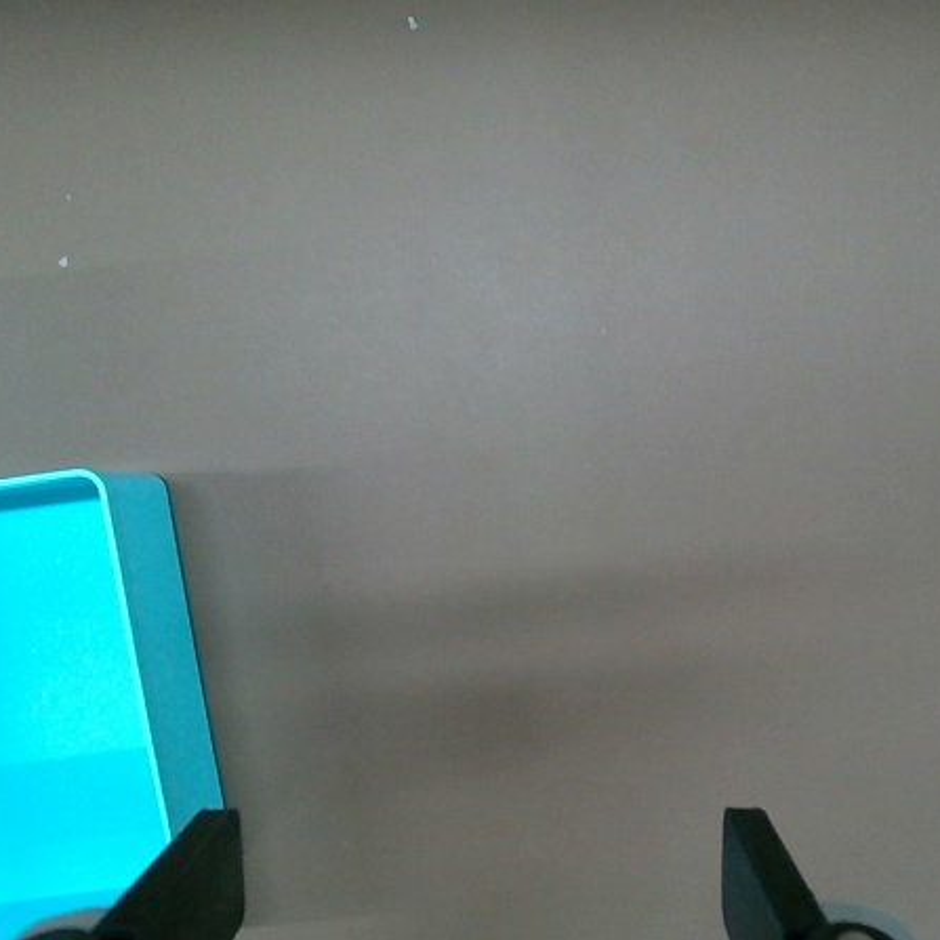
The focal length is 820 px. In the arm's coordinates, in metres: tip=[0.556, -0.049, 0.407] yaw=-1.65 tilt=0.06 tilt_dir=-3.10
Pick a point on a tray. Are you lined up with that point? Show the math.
Tray: pixel (154, 634)
Spot straight below the gripper: (518, 516)
Offset right in the image ≈ -0.224 m
Offset up in the image ≈ -0.057 m
Image right, in the arm's axes = (cos(yaw), sin(yaw)) = (cos(-1.65), sin(-1.65)) = (-0.079, -0.997)
Image up, in the arm's axes = (-sin(yaw), cos(yaw)) = (0.997, -0.079)
Move = offset right · image right + offset up · image up = -0.224 · (-0.079, -0.997) + (-0.057) · (0.997, -0.079) = (-0.039, 0.228) m
New position = tip + move = (0.556, -0.049) + (-0.039, 0.228) = (0.517, 0.179) m
Length of the move = √((-0.039)² + 0.228²) = 0.231 m
Lined up (within 0.02 m)? 0.231 ≥ 0.02, so no
